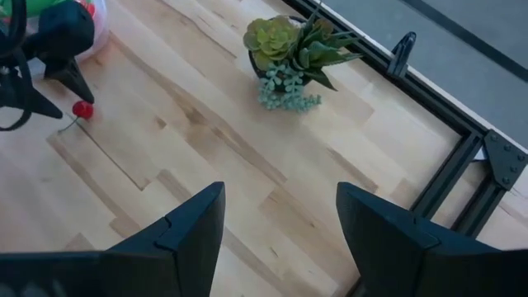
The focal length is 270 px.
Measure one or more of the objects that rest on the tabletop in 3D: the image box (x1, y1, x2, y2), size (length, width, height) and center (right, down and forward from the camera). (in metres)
1. green succulent plant: [288, 6, 361, 90], [0.074, 0.073, 0.116], [0.073, -0.111, 0.345] m
2. green succulent plant: [258, 61, 322, 113], [0.086, 0.035, 0.070], [0.038, -0.075, 0.359] m

